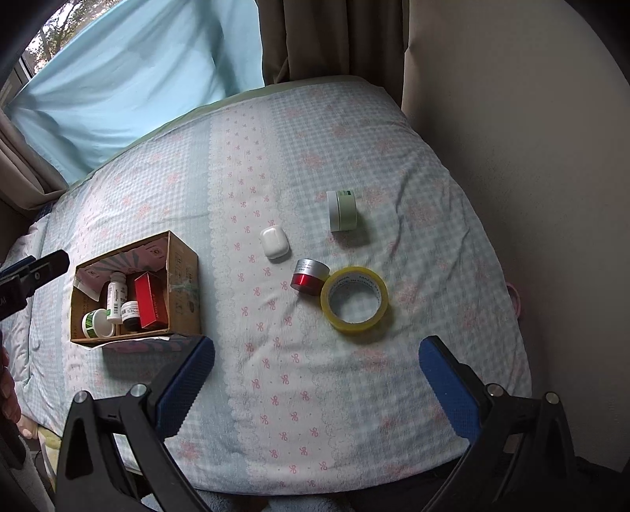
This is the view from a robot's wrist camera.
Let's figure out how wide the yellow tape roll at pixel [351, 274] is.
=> It's about 94 millimeters across.
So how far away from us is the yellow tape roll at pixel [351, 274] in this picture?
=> 359 millimeters from the camera.
